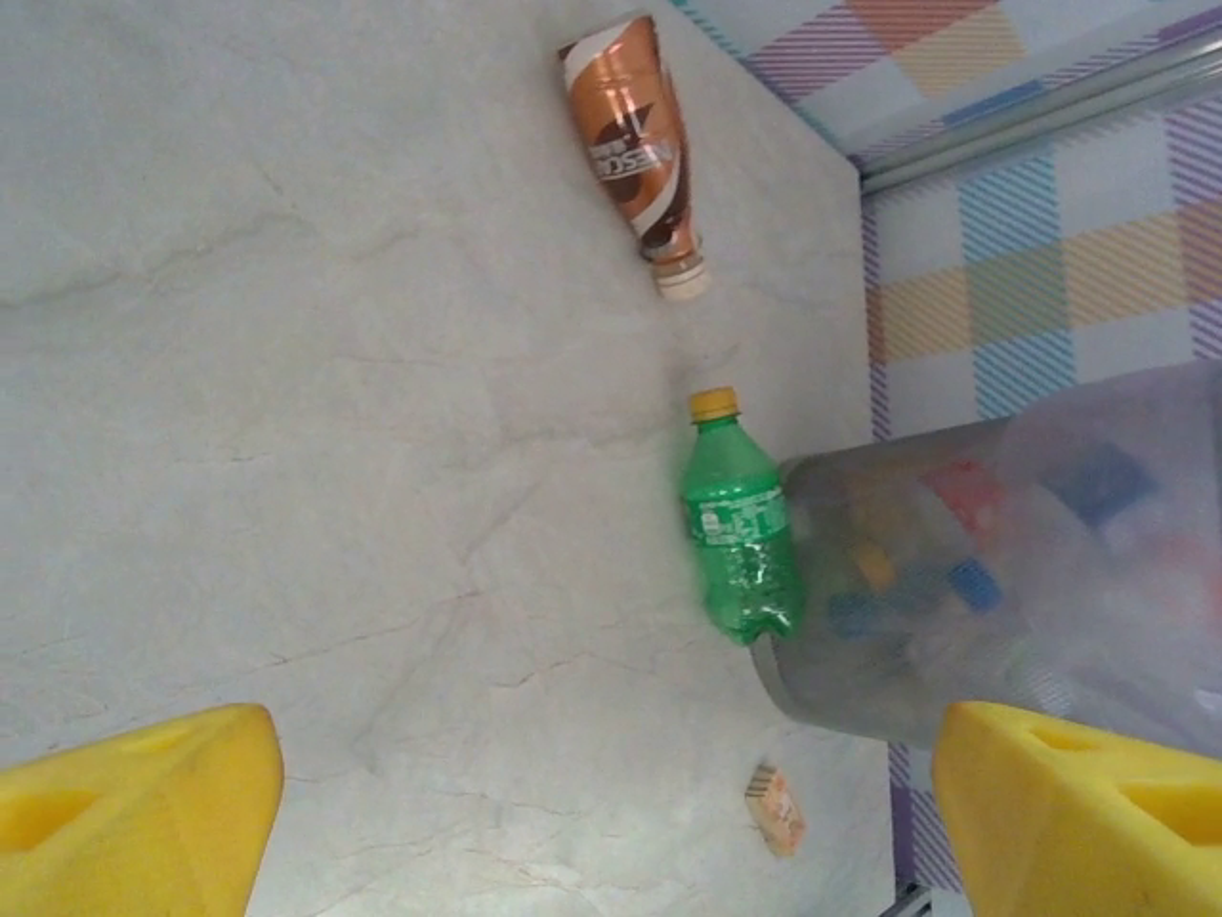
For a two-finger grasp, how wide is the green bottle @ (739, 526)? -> 59 mm
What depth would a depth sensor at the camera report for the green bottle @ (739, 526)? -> 450 mm
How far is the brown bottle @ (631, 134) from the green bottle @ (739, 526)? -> 234 mm
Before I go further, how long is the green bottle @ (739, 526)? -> 154 mm
